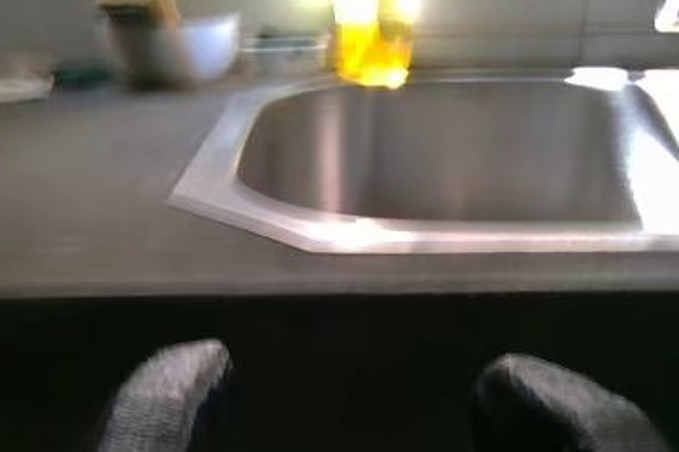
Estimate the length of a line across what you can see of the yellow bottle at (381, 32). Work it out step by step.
Physical size: about 7.5 cm
Endpoints: (336, 32), (410, 32)
Size in the image = 410 - 336 = 74 px
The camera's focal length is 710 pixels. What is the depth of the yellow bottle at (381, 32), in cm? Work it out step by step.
Distance from the camera = focal length * physical size / size in the image = 710 * 7.5 / 74 = 72.0 cm
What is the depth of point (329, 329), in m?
0.256
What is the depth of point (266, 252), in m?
0.299
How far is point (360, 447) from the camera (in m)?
0.277
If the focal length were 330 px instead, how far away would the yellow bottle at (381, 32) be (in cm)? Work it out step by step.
Distance from the camera = focal length * physical size / size in the image = 330 * 7.5 / 74 = 33.4 cm
